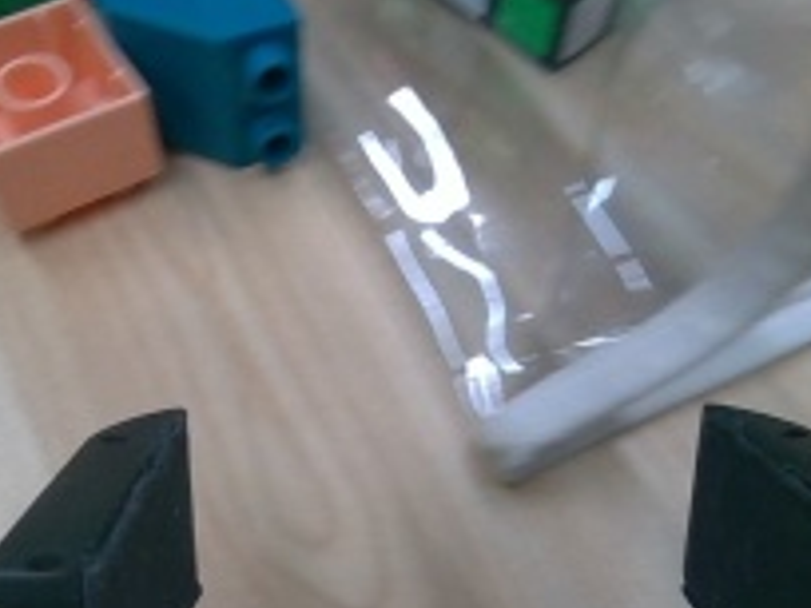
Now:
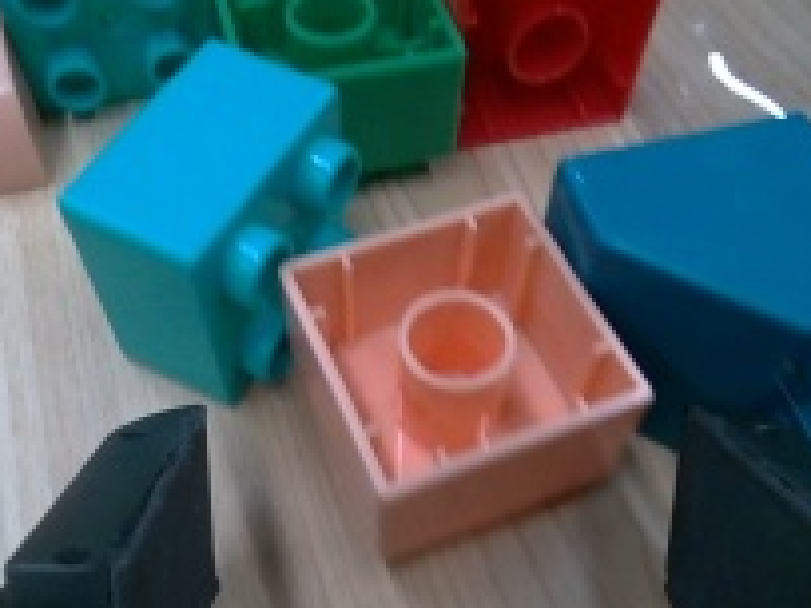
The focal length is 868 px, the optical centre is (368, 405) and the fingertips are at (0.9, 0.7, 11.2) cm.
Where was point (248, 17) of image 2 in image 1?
out of view
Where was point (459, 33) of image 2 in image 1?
out of view
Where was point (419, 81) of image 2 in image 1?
out of view
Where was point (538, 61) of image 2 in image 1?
out of view
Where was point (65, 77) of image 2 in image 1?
out of view
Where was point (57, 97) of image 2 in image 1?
out of view
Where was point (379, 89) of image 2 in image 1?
out of view
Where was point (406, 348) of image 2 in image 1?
[2, 89]
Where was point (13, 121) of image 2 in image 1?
out of view
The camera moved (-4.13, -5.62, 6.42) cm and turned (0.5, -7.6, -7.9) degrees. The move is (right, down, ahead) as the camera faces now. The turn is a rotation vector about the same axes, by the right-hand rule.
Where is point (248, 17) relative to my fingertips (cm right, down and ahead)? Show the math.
In image 1: out of view, so can't triangulate
Depth by eye ≈ 12.8 cm
Right of the camera = (x - centre x) * depth / focal length = (248 - 368) * 12.8 / 868 = -1.8 cm
Down from the camera = (y - centre y) * depth / focal length = (17 - 405) * 12.8 / 868 = -5.7 cm
From the fingertips = (right, down, depth) - fingertips = (-1.8, -5.7, 12.8) - (0.9, 0.7, 11.2) = (-2.7, -6.4, 1.6) cm
Between the fingers? no
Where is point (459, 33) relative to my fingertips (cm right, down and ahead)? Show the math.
In image 1: out of view, so can't triangulate
Depth by eye ≈ 12.2 cm
Right of the camera = (x - centre x) * depth / focal length = (459 - 368) * 12.2 / 868 = 1.3 cm
Down from the camera = (y - centre y) * depth / focal length = (33 - 405) * 12.2 / 868 = -5.2 cm
From the fingertips = (right, down, depth) - fingertips = (1.3, -5.2, 12.2) - (0.9, 0.7, 11.2) = (0.4, -5.9, 1.0) cm
Between the fingers? no
